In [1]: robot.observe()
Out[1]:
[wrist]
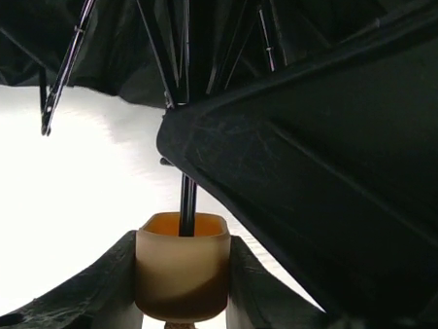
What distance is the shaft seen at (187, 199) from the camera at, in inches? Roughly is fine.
5 inches

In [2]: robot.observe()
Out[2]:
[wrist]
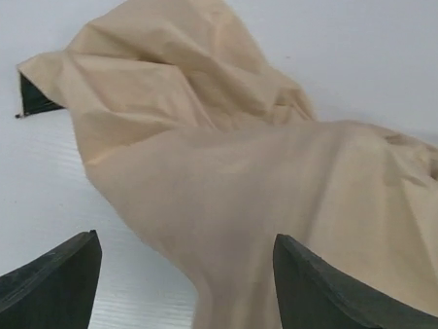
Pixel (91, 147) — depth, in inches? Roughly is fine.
14 inches

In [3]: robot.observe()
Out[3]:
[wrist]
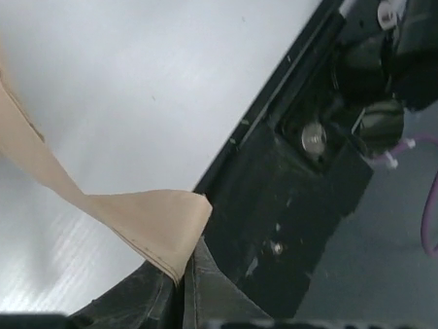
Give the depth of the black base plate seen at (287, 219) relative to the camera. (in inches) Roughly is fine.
15 inches

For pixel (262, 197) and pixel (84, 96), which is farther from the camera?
pixel (262, 197)

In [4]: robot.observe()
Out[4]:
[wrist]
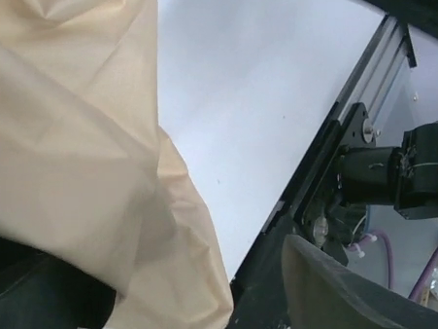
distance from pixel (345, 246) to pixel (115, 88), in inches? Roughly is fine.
16 inches

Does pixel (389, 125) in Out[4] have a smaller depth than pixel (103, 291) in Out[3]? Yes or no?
no

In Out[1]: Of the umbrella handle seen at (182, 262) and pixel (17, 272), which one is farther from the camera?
pixel (17, 272)

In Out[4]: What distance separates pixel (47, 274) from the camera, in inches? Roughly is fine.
4 inches

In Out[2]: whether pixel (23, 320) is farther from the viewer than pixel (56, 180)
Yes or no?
no

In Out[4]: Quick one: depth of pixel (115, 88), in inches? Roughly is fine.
5 inches

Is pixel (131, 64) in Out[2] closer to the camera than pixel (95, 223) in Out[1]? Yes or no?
no

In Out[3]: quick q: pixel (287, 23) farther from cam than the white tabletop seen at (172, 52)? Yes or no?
yes

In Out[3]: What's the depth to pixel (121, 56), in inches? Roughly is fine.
12 inches

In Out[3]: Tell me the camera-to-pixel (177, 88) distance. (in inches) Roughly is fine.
13 inches

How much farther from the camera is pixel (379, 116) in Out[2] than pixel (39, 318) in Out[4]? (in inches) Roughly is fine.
12 inches

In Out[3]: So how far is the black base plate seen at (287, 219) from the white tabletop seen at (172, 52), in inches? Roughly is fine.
7 inches

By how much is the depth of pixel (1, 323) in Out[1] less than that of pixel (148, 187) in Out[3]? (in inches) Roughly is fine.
10 inches

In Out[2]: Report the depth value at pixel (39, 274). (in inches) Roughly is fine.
4 inches

